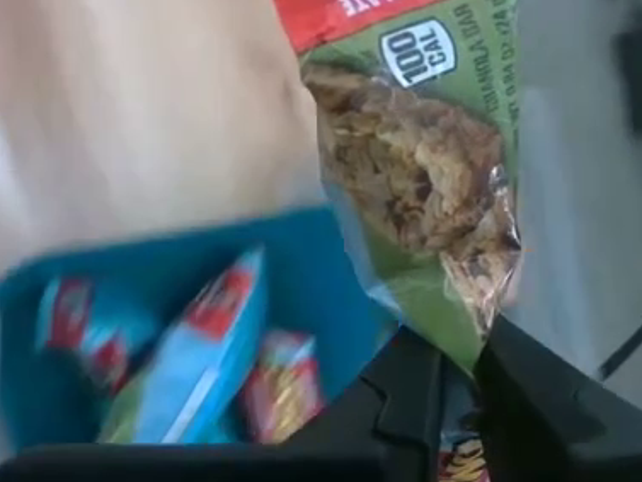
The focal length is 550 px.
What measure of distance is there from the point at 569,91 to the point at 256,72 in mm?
2289

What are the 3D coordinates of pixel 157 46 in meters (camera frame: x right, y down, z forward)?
(-0.070, -0.084, 0.250)

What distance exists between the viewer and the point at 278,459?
36mm

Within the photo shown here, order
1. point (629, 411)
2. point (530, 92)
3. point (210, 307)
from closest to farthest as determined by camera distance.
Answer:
1. point (629, 411)
2. point (210, 307)
3. point (530, 92)

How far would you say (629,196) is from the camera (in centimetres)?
247.2

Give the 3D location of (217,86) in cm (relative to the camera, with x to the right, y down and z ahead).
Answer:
(-4.7, -7.2, 26.5)

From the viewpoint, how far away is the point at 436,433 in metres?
0.075

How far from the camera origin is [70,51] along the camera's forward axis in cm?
23.0

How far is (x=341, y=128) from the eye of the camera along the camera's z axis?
0.270ft

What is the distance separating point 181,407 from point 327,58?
0.162m

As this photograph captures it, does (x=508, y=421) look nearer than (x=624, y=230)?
Yes

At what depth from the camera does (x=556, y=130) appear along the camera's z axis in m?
2.130

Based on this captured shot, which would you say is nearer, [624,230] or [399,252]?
[399,252]

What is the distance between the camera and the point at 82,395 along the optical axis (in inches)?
8.61

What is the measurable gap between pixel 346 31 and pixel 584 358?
2388mm

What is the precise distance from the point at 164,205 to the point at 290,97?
8.7 centimetres

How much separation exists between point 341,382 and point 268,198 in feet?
0.310

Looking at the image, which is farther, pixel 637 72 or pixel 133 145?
pixel 637 72

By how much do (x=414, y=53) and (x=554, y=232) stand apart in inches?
85.89

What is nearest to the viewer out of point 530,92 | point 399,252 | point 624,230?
point 399,252

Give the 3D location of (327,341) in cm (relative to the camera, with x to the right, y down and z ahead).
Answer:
(0.4, 4.4, 24.6)

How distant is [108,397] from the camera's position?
0.212 m

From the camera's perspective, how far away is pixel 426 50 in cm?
8.2
